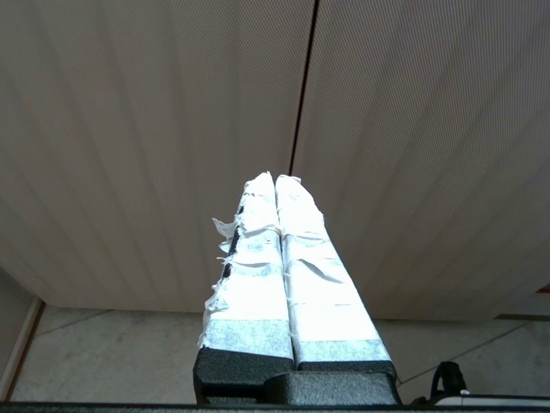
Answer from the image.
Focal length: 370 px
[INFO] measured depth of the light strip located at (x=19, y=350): 65.2 cm
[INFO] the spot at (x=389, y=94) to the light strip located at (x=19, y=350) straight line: 75.4 cm
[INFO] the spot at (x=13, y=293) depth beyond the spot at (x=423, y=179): 25.0 cm
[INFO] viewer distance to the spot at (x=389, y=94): 30.5 cm
